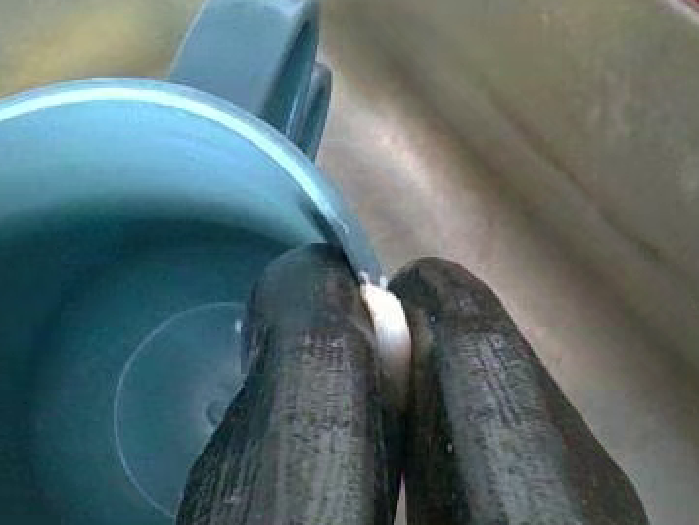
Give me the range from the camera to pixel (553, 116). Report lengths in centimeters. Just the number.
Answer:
21.7
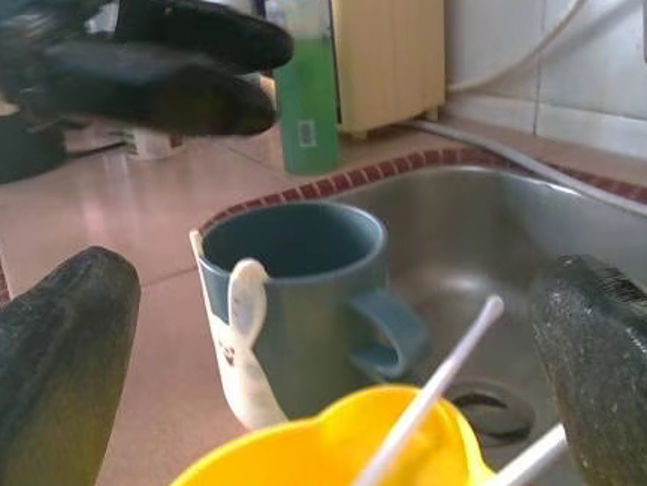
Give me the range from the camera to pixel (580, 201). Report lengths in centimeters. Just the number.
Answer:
54.4
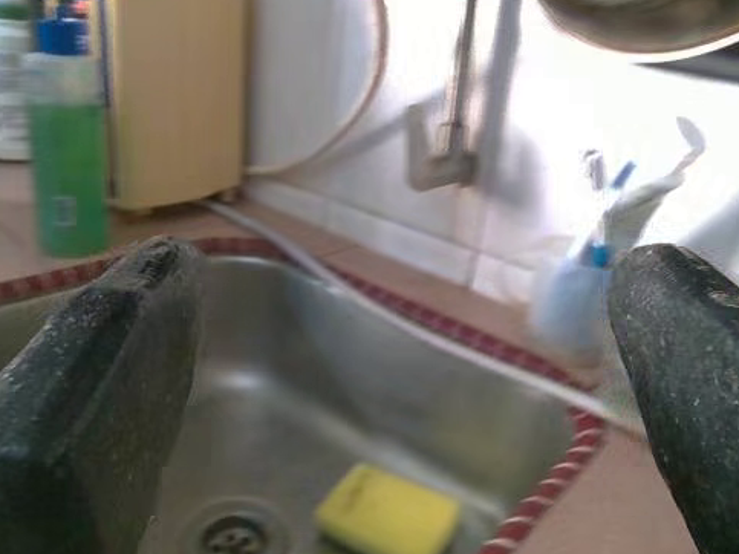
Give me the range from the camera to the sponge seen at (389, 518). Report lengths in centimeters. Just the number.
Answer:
48.3
